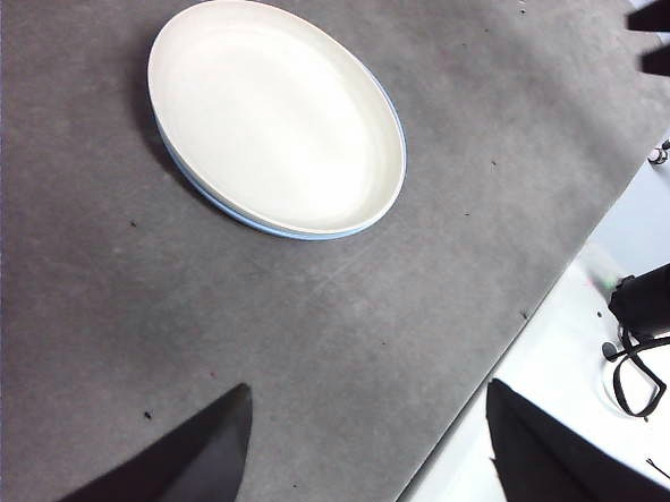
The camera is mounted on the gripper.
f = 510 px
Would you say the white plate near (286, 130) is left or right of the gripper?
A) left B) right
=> A) left
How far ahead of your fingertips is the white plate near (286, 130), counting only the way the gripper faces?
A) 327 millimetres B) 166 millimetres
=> A) 327 millimetres
